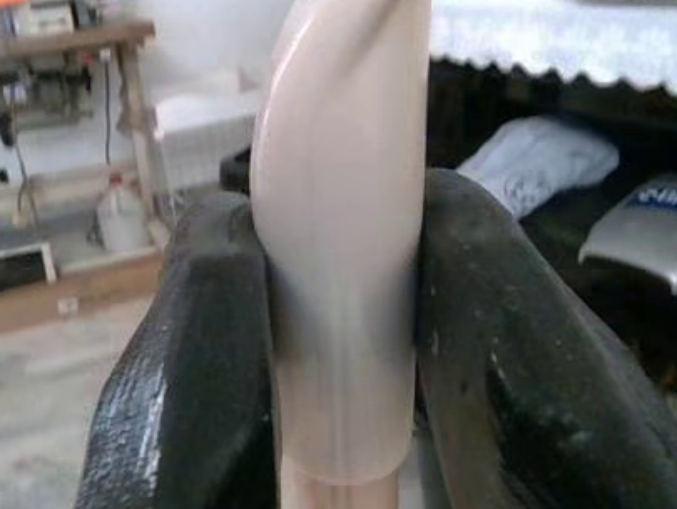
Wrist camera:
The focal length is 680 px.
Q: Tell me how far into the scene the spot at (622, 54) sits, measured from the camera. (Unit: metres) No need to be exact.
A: It's 0.88 metres away.
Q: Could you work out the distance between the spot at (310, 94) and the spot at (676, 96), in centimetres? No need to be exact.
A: Straight line: 88 centimetres.
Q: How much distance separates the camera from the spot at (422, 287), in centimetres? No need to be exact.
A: Estimated at 8 centimetres.
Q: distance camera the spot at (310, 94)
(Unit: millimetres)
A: Close to 71 millimetres.
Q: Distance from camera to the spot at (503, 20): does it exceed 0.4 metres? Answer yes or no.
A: yes
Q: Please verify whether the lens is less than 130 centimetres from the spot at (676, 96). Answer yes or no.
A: yes
